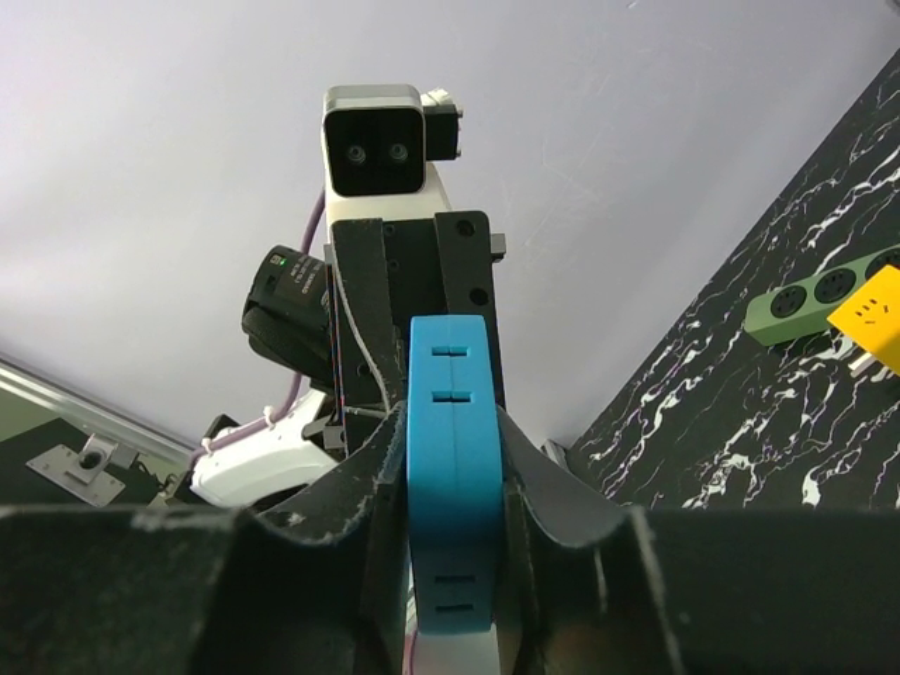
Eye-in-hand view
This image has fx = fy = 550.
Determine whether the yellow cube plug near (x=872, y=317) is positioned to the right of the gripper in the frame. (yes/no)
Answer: Yes.
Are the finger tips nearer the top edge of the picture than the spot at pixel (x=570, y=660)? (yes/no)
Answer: Yes.
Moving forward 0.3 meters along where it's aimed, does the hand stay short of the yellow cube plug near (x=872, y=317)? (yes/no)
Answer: No.
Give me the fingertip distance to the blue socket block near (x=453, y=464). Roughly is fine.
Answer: Around 2 inches.
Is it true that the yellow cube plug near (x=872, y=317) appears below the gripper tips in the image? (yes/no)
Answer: No.
